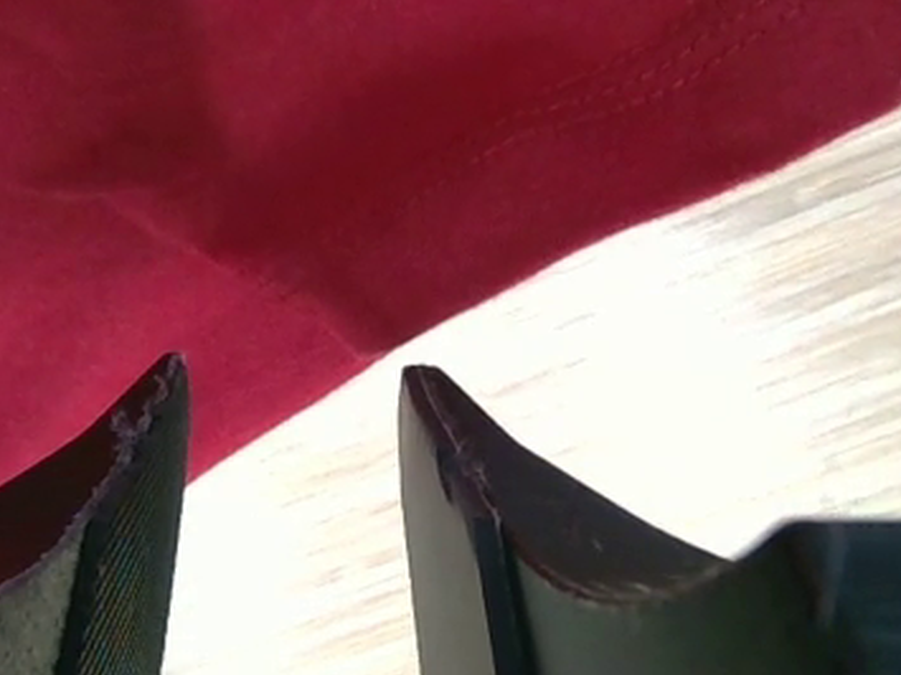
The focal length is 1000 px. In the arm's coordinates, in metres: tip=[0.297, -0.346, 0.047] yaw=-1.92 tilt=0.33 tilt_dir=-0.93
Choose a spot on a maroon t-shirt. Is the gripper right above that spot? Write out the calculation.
Maroon t-shirt: pixel (11, 24)
Going straight down, the gripper lands at: (275, 292)
Gap right in the image ≈ -0.035 m
Gap up in the image ≈ 0.051 m
Image right, in the arm's axes = (cos(yaw), sin(yaw)) = (cos(-1.92), sin(-1.92)) = (-0.342, -0.940)
Image up, in the arm's axes = (-sin(yaw), cos(yaw)) = (0.940, -0.342)
Move = gap right * image right + gap up * image up = -0.035 * (-0.342, -0.940) + 0.051 * (0.940, -0.342) = (0.060, 0.015) m
New position = tip + move = (0.297, -0.346) + (0.060, 0.015) = (0.357, -0.331) m
Length of the move = sqrt(0.060^2 + 0.015^2) = 0.062 m
Lined up (within 0.02 m)? 0.062 >= 0.02, so no
